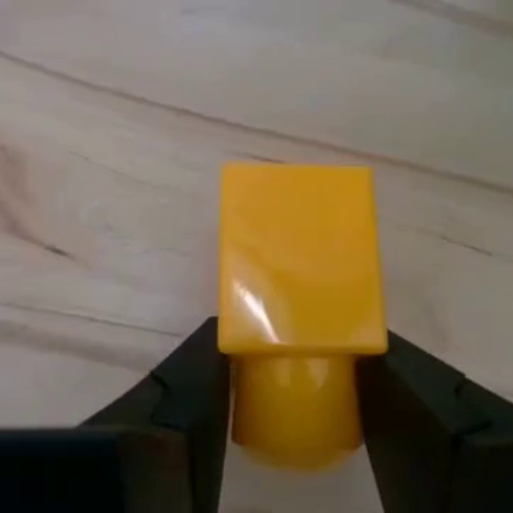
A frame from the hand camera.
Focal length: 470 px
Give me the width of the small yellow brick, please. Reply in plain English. Maybe 32 millimeters.
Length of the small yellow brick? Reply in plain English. close to 61 millimeters
